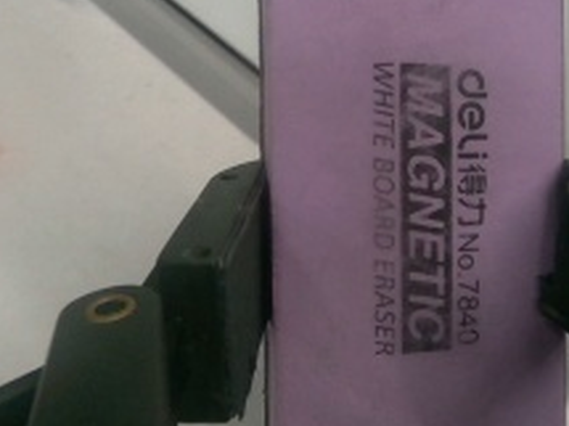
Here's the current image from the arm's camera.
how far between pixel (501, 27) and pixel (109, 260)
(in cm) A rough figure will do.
15 cm
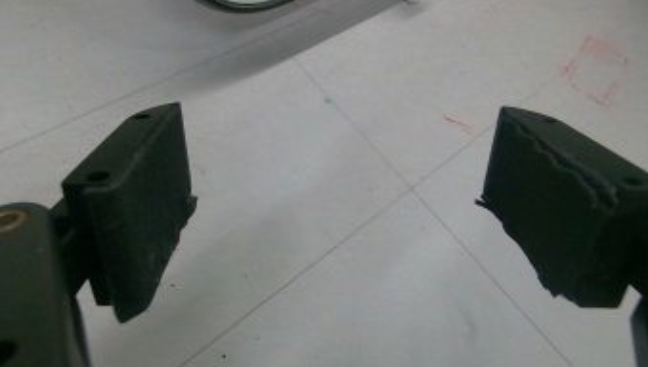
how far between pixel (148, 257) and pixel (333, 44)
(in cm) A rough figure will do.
14 cm
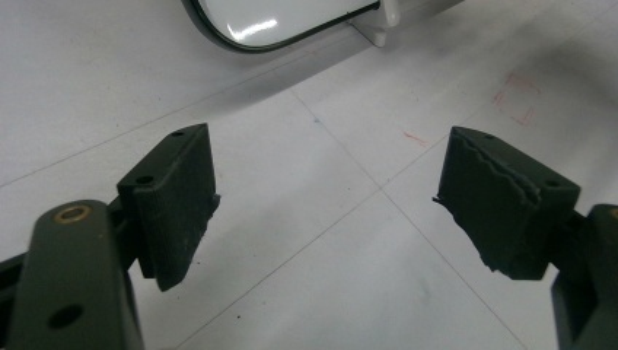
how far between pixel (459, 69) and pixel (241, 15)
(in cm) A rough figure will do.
16 cm
